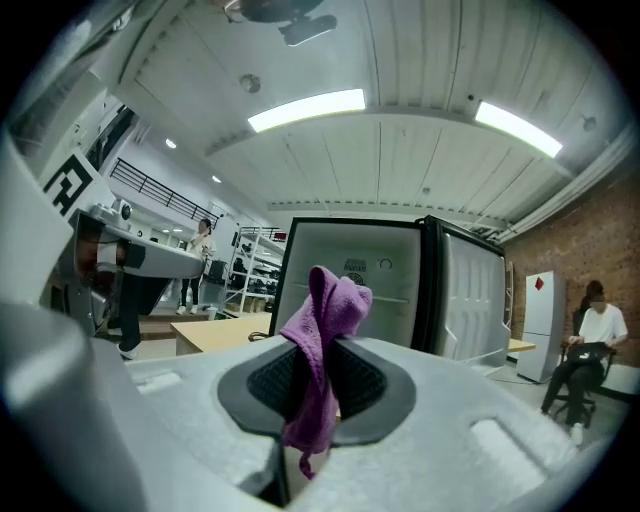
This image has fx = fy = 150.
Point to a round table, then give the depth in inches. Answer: The camera can't see the round table from here.
